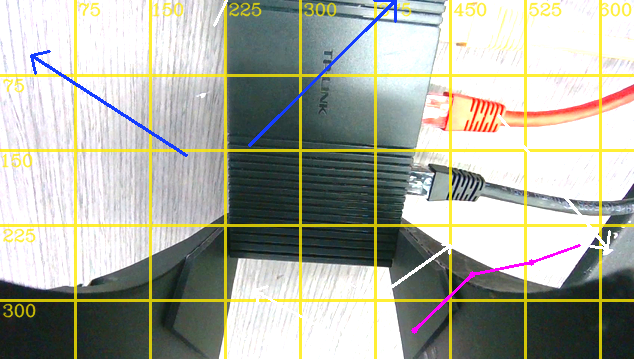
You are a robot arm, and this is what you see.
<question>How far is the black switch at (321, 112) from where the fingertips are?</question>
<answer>6.0 centimeters</answer>
